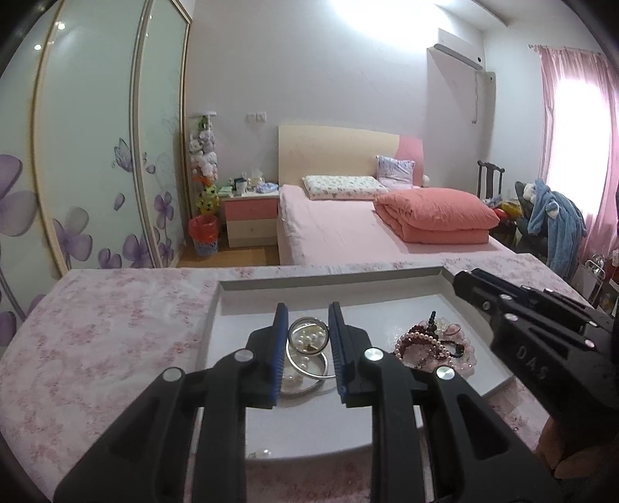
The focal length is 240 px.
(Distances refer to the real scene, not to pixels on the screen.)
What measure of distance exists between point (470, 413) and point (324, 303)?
250 mm

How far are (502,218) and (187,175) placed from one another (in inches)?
117.50

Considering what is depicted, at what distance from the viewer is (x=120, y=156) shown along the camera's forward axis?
908mm

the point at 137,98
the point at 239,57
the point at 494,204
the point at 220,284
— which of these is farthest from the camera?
the point at 494,204

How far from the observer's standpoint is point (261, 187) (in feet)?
6.405

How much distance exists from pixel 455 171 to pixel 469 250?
1.764 metres

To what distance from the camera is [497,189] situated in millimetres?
2078

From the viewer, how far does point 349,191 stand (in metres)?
1.773

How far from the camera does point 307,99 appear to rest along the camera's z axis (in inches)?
71.83

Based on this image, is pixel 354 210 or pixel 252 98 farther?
pixel 252 98

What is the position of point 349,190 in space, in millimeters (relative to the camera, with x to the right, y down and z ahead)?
(318, -480, 1773)

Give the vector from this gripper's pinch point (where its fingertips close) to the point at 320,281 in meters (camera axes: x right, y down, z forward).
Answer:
(0.016, 0.002, 0.168)

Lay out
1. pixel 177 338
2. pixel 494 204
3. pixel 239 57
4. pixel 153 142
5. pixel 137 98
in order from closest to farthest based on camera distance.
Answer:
pixel 177 338 < pixel 137 98 < pixel 153 142 < pixel 239 57 < pixel 494 204

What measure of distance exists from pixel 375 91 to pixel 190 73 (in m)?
1.765

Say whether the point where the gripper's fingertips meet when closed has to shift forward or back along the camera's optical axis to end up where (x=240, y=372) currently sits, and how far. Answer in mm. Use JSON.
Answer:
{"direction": "back", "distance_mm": 62}

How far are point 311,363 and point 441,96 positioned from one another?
114.99 inches

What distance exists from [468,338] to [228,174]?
2.180 m

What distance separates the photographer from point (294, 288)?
295 millimetres

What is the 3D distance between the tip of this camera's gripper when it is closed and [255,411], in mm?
114

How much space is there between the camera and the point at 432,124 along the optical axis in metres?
2.067

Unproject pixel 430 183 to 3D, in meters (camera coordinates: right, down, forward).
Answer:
(1.388, -0.779, 2.371)

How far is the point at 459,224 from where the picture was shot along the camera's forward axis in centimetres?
112.6

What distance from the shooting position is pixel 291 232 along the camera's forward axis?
4.267 ft

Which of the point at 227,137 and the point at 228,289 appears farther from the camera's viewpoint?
the point at 227,137

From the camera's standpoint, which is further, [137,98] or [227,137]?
[227,137]

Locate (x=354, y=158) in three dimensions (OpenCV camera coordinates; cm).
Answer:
(42.6, -87.5, 207.6)

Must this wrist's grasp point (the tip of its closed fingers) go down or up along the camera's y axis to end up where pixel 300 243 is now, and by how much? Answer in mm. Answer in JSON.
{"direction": "up", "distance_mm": 80}
